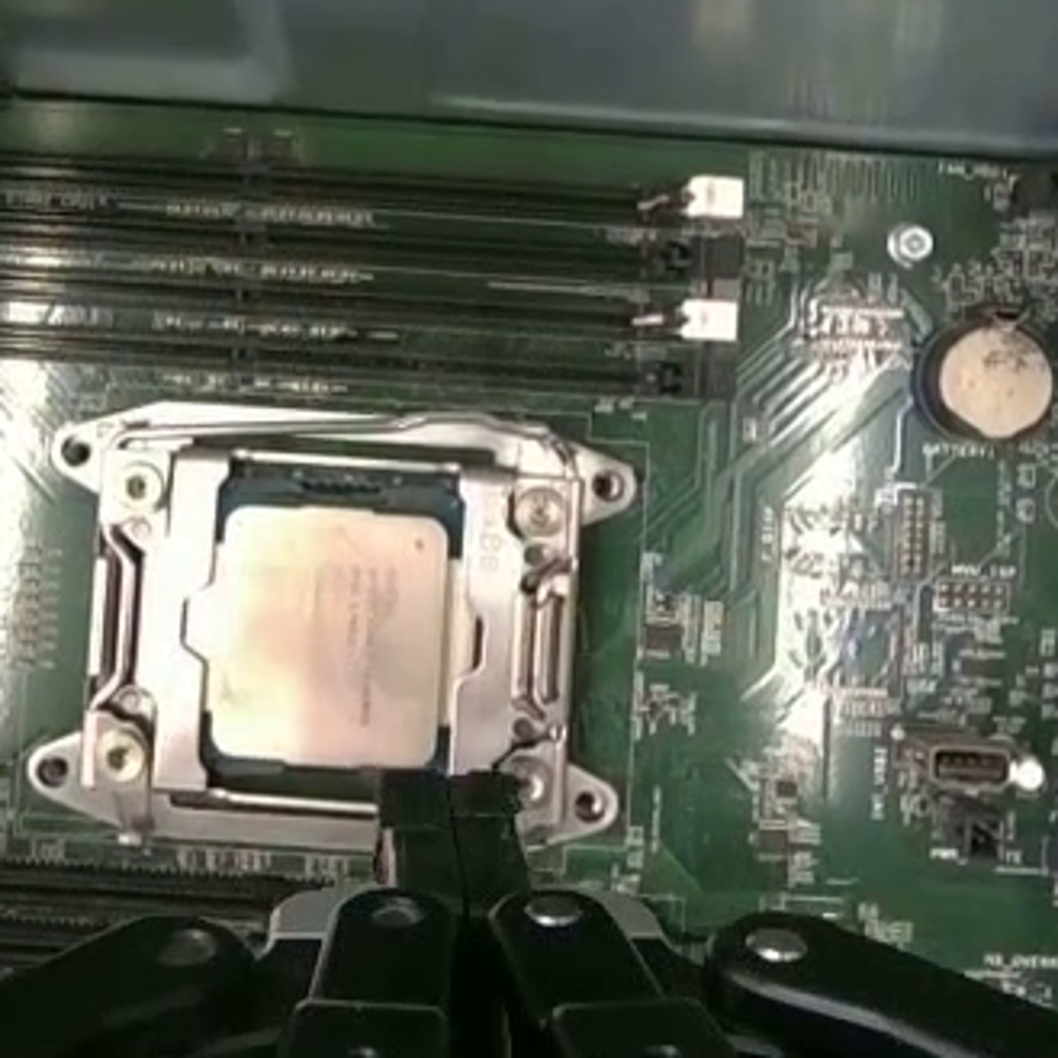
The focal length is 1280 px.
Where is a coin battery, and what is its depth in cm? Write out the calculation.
Location: (988, 377)
Endpoints: (918, 381), (1056, 381)
Size in pixels = 1056 − 918 = 138 px
Real size ≈ 2.3 cm
Distance = focal length × real size / size in pixels = 1280 × 2.3 / 138 = 21.3 cm
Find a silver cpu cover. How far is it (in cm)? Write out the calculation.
Location: (541, 615)
Endpoints: (90, 615), (575, 644)
Size in pixels = √((575 − 90)² + (644 − 615)²) = 486 px
Real size ≈ 8.3 cm
Distance = focal length × real size / size in pixels = 1280 × 8.3 / 486 = 21.9 cm
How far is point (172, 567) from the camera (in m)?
0.218
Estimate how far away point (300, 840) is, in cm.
22.0
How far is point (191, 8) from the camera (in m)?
0.183
